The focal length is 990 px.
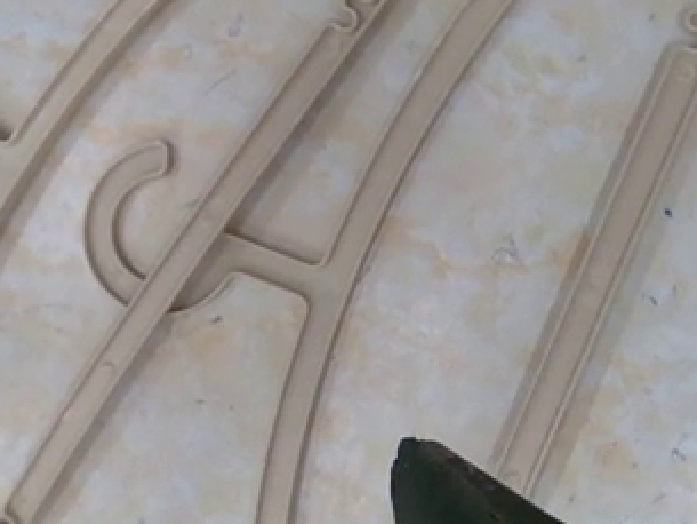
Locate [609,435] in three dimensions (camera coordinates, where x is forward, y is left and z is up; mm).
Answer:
(406, -101, -69)

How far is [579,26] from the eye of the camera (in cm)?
41.5

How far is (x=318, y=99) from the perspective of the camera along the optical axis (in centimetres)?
43.4

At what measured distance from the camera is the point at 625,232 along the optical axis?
1.337 ft

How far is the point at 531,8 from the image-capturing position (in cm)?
41.8

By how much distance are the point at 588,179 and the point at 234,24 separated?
166 millimetres

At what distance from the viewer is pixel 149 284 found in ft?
1.438

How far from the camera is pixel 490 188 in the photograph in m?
0.419

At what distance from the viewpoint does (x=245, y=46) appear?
1.452 feet

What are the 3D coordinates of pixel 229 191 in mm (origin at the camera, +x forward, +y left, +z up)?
(436, 53, 31)

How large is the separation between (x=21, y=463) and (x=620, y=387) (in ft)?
0.894

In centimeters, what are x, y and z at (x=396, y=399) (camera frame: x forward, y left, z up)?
(42.4, -1.9, -5.8)

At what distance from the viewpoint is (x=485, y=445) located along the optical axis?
41.6 centimetres

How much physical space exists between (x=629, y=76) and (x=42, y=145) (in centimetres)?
25.7

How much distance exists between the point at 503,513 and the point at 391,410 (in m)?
0.313

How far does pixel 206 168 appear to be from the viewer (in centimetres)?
44.5

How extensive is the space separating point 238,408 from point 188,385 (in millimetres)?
26
